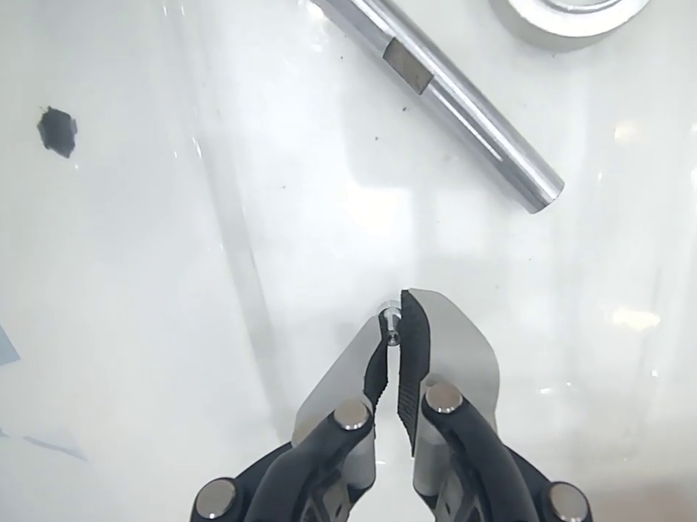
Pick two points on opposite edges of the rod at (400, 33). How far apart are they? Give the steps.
Real size ≈ 1.5 cm
Edges: (379, 57), (413, 21)
Size in pixels = sqrt((413 - 379)^2 + (57 - 21)^2) = 50 px
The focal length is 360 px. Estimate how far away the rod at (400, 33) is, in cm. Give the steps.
Depth = focal length * real size / size in pixels = 360 * 1.5 / 50 = 10.8 cm
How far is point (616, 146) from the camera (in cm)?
12.2
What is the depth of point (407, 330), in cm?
11.6
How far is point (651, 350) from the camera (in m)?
0.15
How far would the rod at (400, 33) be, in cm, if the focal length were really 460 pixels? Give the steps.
Depth = focal length * real size / size in pixels = 460 * 1.5 / 50 = 13.8 cm
